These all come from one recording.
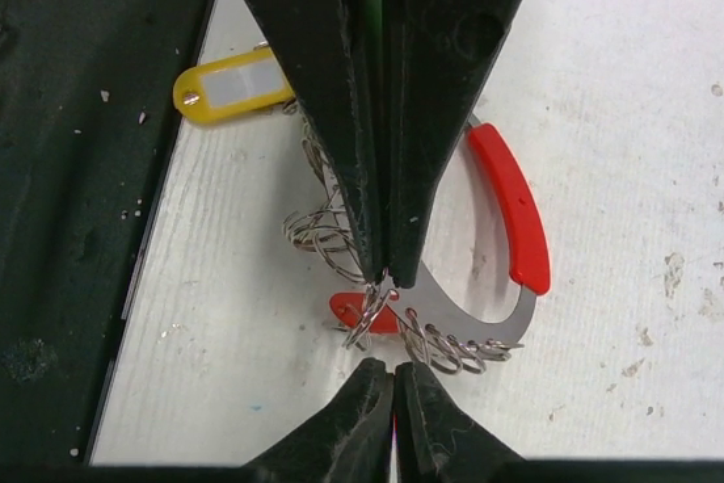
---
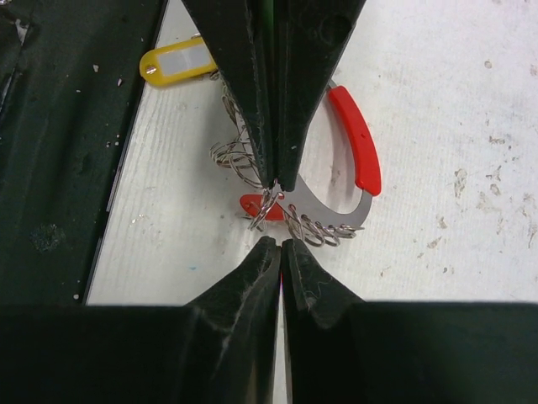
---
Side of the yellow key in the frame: left.
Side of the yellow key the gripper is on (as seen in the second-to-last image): right
